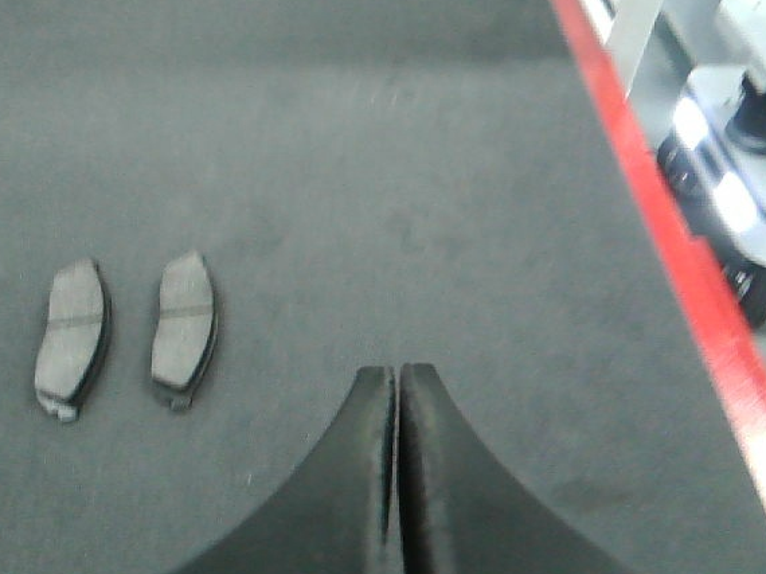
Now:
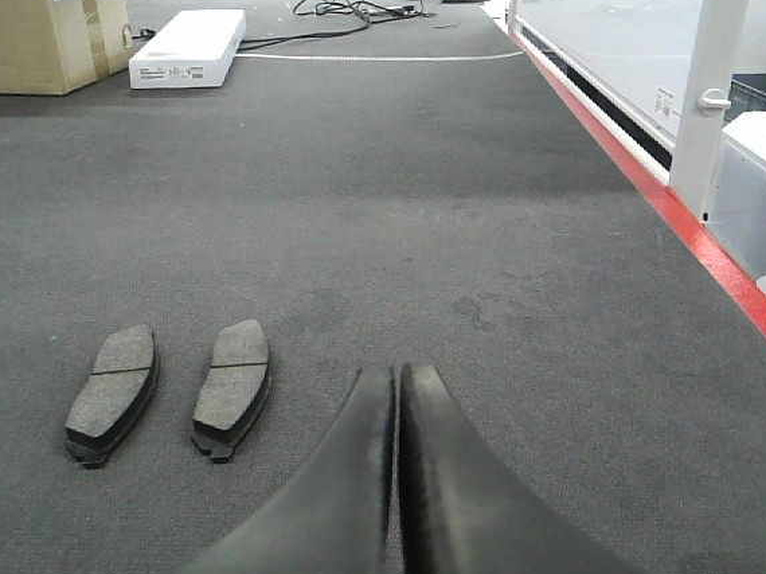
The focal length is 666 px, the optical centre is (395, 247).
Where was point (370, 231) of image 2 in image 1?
[304, 119]
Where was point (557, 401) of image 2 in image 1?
[472, 334]
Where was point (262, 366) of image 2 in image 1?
[209, 311]
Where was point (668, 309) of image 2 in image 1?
[580, 223]
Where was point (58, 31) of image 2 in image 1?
out of view
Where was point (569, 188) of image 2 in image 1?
[506, 54]
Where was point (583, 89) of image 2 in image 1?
out of view
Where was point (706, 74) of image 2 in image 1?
out of view
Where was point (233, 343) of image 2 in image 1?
[178, 284]
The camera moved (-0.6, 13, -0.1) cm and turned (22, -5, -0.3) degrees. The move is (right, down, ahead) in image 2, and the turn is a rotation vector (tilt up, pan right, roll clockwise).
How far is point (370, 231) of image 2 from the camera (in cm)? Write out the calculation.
Same point in image 1: (304, 119)
Lens distortion: small
Without the rotation = (304, 119) rotated by (-22, 5, 0.3) degrees = (363, 378)
Parallax in y = 378 - 231 = 147 px
Pixels from centre = 378 - 247 = 131 px
Depth = (focal length * move down - pixels from centre * move ahead) / parallax = (666 * 13 - 131 * (-0.1)) / 147 = (8658 - (-13.1)) / 147 = 8671.1 / 147 = 59.0 cm
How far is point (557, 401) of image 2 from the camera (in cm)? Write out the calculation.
Same point in image 1: (472, 334)
Lens distortion: small
Without the rotation = (472, 334) rotated by (-22, 5, 0.3) degrees = (546, 628)
Parallax in y = 628 - 401 = 227 px
Pixels from centre = 628 - 247 = 381 px
Depth = (focal length * move down - pixels from centre * move ahead) / parallax = (666 * 13 - 381 * (-0.1)) / 227 = (8658 - (-38.1)) / 227 = 8696.1 / 227 = 38.3 cm
